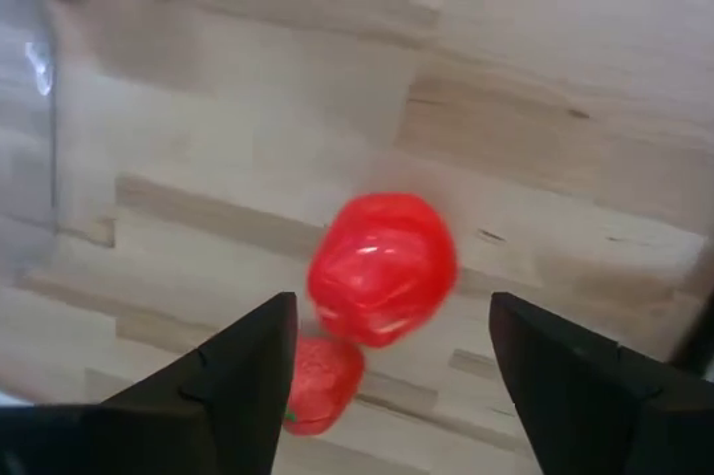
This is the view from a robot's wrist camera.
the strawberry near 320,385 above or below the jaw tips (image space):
below
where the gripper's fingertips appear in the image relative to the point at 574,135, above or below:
below
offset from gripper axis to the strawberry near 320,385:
left: 1.2in / down: 2.9in
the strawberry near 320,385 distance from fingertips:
4.0in
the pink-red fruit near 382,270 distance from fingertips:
1.7in
